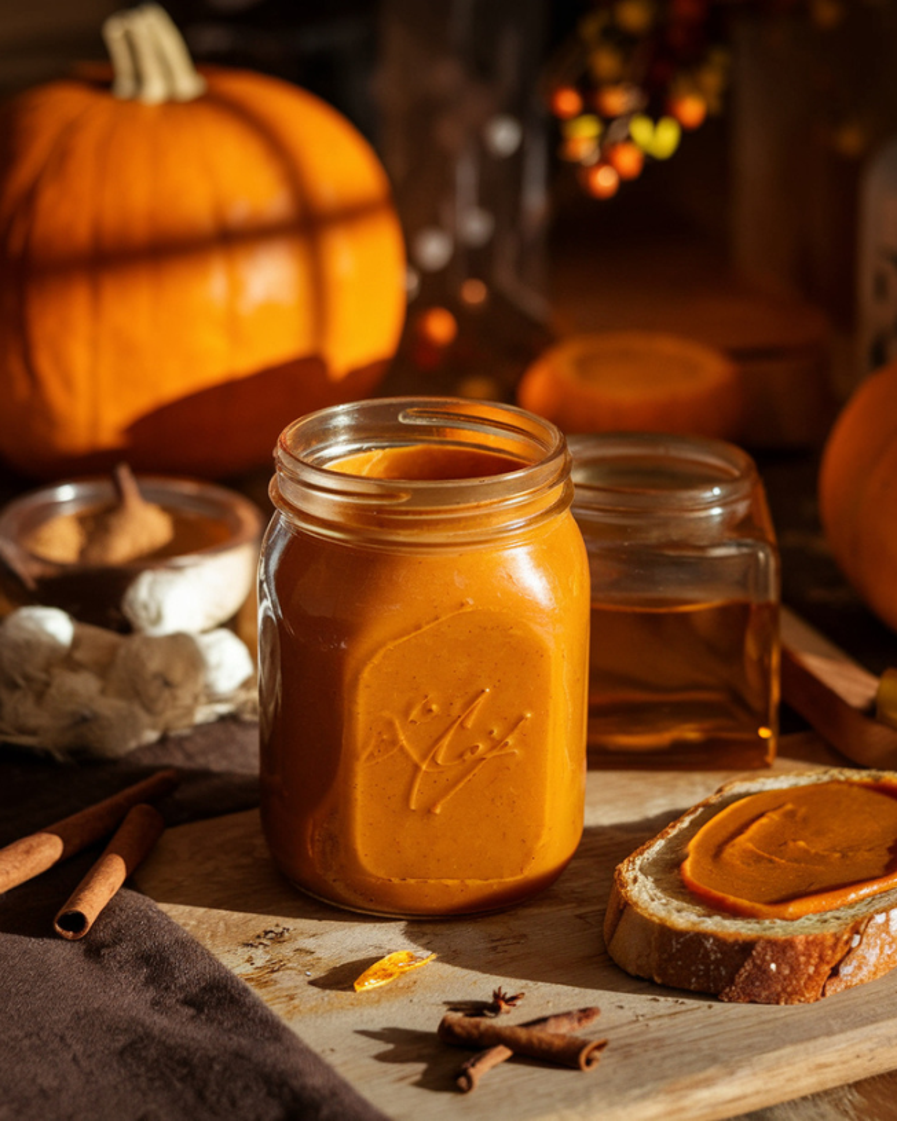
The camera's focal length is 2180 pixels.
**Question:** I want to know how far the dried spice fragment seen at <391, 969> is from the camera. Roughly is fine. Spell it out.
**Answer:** Fifty-four centimetres.

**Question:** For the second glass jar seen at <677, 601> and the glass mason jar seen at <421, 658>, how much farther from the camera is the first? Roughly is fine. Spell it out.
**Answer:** Nine centimetres.

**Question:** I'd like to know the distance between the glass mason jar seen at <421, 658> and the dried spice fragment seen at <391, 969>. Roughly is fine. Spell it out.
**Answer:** Eight centimetres.

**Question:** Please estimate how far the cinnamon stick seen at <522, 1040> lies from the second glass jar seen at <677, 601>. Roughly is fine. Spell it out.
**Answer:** Sixteen centimetres.

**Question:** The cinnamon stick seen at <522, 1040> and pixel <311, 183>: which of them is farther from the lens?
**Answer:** Pixel <311, 183>.

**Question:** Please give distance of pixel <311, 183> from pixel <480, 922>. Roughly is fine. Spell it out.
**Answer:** Thirty-six centimetres.

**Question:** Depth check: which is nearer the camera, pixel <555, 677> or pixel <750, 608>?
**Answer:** Pixel <555, 677>.

